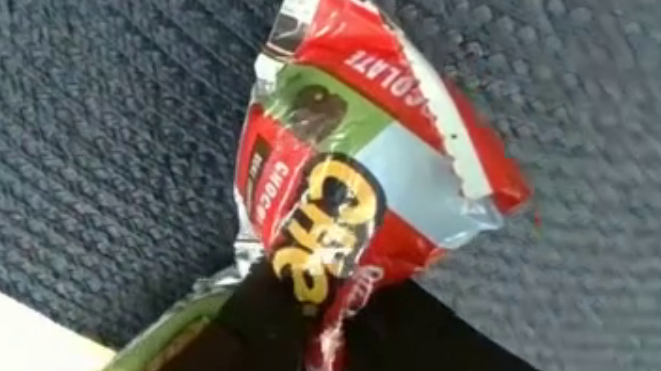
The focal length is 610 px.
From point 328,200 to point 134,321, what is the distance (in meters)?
0.057

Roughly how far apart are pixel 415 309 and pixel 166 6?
55 mm

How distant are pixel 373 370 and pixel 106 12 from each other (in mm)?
62

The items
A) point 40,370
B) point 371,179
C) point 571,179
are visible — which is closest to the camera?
point 371,179

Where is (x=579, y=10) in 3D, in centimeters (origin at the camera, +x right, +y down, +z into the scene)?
(3.5, -2.5, 9.2)

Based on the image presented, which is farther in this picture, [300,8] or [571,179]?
[571,179]

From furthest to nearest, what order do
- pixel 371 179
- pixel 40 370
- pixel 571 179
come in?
pixel 40 370 → pixel 571 179 → pixel 371 179

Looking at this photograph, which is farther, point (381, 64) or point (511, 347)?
point (511, 347)

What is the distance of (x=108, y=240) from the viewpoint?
0.356 feet

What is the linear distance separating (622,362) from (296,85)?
0.295ft

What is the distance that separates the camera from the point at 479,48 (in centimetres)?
9.4

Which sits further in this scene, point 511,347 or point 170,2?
point 511,347

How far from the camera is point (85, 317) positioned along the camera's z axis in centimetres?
11.8

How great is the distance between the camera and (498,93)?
9.8 centimetres

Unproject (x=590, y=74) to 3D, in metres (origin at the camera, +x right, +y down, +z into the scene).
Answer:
(0.038, -0.017, 0.098)

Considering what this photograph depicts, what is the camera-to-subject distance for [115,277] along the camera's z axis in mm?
113

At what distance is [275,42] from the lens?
0.288ft

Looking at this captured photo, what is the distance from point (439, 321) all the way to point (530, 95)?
0.040m

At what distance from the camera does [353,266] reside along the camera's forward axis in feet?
0.273

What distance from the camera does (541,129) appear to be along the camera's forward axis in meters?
0.102

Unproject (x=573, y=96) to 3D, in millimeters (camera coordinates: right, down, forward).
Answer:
(37, -14, 99)

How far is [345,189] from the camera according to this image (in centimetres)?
8.3

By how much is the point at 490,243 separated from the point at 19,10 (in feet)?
0.287
